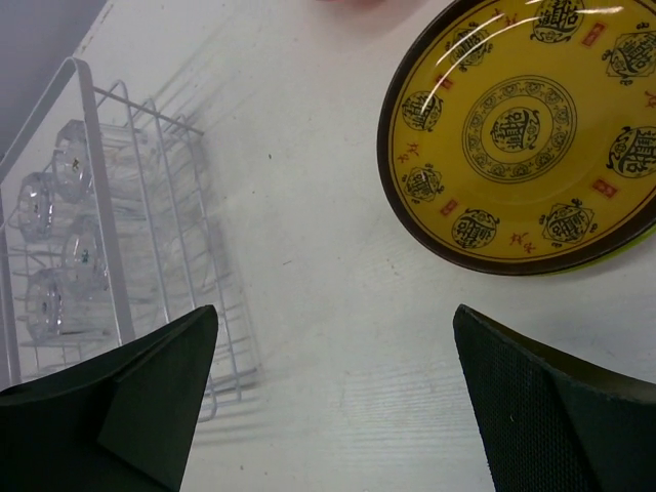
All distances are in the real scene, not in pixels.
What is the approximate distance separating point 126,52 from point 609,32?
511 mm

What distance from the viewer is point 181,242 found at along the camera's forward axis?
40.3 cm

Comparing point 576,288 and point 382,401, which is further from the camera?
point 382,401

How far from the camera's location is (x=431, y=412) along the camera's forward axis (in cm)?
25.2

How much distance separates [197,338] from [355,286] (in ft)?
0.559

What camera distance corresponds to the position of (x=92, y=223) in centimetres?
29.6

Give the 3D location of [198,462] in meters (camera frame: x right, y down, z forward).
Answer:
(-0.137, 0.209, 0.398)

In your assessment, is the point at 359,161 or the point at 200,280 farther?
the point at 200,280

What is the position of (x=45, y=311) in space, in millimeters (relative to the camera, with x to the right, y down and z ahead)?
(-254, 51, 348)

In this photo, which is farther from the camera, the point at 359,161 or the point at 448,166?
the point at 359,161

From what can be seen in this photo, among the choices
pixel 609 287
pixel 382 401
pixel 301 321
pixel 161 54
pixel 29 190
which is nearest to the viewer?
pixel 609 287

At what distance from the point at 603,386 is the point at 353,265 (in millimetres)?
217

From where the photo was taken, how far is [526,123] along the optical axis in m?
0.199

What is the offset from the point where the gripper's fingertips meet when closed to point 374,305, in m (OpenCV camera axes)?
(0.028, 0.019, 0.128)

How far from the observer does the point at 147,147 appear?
18.05 inches

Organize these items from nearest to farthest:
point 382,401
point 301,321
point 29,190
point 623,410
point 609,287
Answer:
point 623,410 → point 609,287 → point 382,401 → point 301,321 → point 29,190

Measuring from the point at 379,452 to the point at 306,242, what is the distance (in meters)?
0.159

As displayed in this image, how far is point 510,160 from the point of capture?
7.96 inches

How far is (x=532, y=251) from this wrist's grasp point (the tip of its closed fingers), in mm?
104

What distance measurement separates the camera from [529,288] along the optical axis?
0.218 metres

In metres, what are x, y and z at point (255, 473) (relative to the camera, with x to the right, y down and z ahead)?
(-0.070, 0.192, 0.348)

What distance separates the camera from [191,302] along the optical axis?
39.8cm

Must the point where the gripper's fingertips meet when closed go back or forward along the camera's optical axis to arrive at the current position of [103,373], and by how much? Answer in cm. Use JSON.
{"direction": "back", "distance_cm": 6.6}

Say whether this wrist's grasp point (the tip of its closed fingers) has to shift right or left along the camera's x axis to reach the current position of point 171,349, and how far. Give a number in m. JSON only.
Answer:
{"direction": "left", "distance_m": 0.042}

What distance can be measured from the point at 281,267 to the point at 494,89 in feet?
0.659

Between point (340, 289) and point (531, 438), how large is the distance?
0.684ft

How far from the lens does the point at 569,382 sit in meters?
0.078
